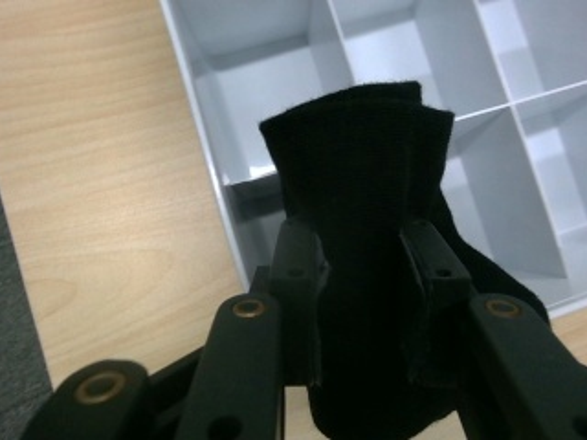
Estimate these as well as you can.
Camera distance of point (184, 224)? [millimetres] -> 204
In terms of distance to the camera, which is greater: the black sock at (358, 211) or point (516, 332)? -> black sock at (358, 211)
By what amount is point (123, 173) deeper than point (338, 184)? [millimetres] -> 113
Say how far the divided box at (567, 138) is from the black sock at (358, 211). [millimetres] -> 188
How far is point (184, 224) to point (516, 332)? [millimetres] -> 170
Estimate the camera's range to point (404, 145). [millimetres] -> 88
